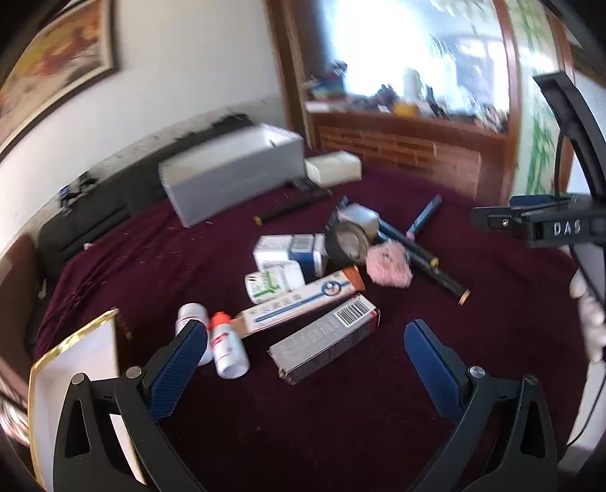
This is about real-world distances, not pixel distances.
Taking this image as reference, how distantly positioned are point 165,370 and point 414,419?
0.17 metres

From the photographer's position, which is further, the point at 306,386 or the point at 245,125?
the point at 245,125

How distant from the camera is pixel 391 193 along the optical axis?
402 mm

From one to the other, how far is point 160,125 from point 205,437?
1.70 metres

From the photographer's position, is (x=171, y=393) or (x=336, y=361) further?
(x=336, y=361)

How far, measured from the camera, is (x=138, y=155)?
1.15 meters

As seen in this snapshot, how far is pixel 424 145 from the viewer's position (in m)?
0.79

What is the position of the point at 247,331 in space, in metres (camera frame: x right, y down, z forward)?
(-0.051, 0.068, 0.199)

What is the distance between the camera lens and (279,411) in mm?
153

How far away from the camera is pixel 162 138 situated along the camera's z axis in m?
1.21

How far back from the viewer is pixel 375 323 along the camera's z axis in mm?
192

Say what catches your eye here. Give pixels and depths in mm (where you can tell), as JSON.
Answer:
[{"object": "gold-rimmed tray", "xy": [76, 341]}, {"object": "barcoded carton", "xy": [326, 339], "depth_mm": 171}]

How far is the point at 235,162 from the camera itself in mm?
382

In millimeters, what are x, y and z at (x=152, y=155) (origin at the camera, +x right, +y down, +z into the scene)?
(-950, -635, 1134)

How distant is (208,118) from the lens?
1340 millimetres

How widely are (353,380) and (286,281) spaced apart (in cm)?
11.5

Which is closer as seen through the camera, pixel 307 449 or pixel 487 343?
pixel 307 449

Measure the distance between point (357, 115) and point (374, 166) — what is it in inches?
26.34
